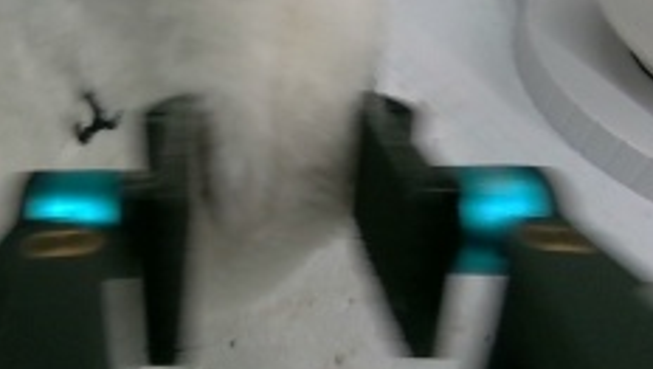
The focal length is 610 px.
- Work out whether pixel (x=389, y=21) or pixel (x=643, y=40) is the more distant one.
- Pixel (x=389, y=21)
- Pixel (x=88, y=212) or pixel (x=288, y=232): which one is nearer the camera?
- Pixel (x=88, y=212)
- What is the depth value of pixel (x=327, y=271)? Report lengths in centimetres.
- 19.2cm
- Compute the depth of pixel (x=533, y=114) in camera coordinates. Report lengths in centimetres.
- 24.5cm
